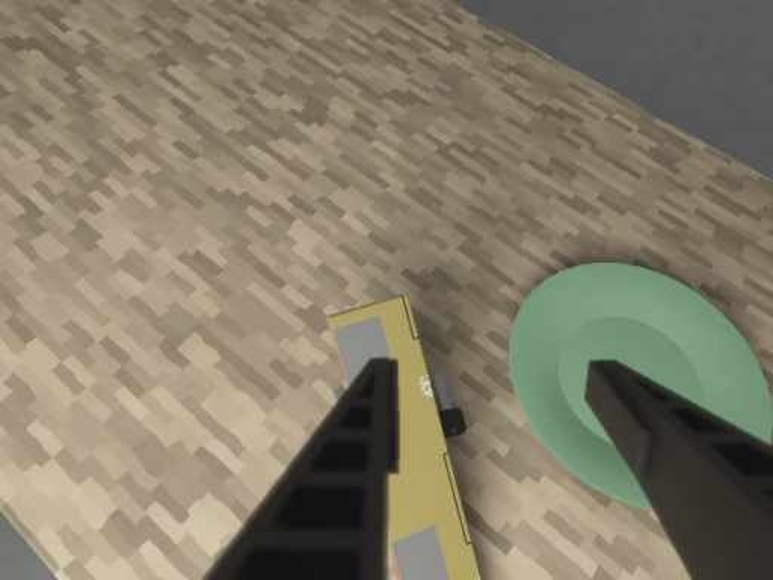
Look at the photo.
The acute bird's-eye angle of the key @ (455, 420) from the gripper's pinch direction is 78°.
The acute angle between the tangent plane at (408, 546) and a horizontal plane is 34°.
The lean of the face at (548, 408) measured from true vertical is 70°.
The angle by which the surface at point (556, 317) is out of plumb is 69°.
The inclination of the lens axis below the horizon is 58°.
